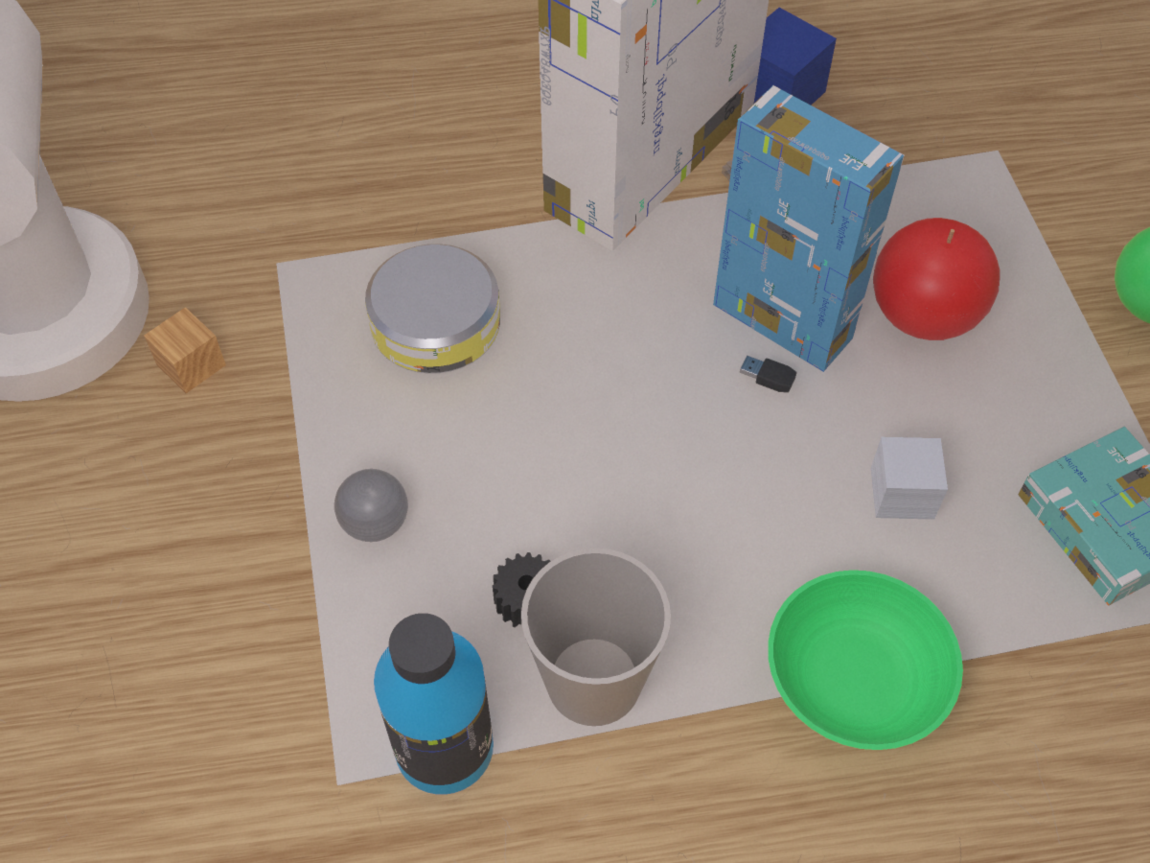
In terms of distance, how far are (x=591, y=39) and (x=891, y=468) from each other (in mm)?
304

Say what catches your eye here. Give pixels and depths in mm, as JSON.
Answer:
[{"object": "USB stick", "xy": [770, 373], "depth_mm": 873}, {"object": "cup", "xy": [595, 632], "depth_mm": 773}]

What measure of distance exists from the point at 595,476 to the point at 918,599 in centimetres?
20.5

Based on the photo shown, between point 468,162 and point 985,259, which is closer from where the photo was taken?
point 985,259

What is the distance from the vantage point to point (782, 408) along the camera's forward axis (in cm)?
87.0

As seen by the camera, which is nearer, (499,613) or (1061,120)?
(499,613)

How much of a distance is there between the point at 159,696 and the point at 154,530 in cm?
10.7

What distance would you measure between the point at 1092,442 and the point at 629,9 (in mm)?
374

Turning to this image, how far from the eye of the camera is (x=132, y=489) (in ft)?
2.75

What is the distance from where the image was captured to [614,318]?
908 mm

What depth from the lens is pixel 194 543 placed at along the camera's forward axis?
0.82 metres

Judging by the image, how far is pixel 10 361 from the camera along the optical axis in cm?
84.7

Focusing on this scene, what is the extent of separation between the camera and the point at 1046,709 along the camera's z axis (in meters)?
0.76

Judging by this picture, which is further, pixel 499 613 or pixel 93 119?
pixel 93 119

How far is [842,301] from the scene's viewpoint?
825 mm

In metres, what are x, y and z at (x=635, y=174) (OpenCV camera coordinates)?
(0.040, -0.168, 0.902)

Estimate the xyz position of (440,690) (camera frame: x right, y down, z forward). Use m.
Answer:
(-0.063, 0.121, 0.646)

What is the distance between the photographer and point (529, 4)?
1.08 m
